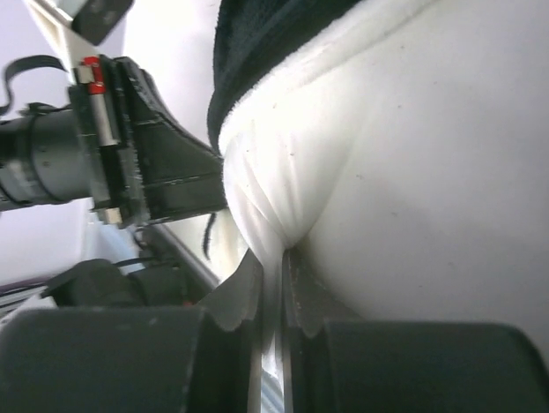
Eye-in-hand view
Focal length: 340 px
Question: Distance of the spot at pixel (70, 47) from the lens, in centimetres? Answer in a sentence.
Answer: The spot at pixel (70, 47) sits about 19.1 centimeters away.

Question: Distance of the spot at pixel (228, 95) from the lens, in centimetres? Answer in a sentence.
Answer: The spot at pixel (228, 95) sits about 12.0 centimeters away.

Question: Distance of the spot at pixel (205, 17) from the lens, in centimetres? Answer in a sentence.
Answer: The spot at pixel (205, 17) sits about 37.2 centimeters away.

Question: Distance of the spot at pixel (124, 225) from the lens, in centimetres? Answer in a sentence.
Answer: The spot at pixel (124, 225) sits about 21.5 centimeters away.

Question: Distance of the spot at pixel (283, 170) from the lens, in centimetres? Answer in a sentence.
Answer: The spot at pixel (283, 170) sits about 11.6 centimeters away.

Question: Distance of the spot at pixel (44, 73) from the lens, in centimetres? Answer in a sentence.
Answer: The spot at pixel (44, 73) sits about 49.7 centimeters away.

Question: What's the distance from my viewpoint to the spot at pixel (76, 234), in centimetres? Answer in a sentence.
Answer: That's 67.7 centimeters.

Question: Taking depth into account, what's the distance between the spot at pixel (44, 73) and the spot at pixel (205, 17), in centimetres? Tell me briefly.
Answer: Roughly 28.8 centimeters.

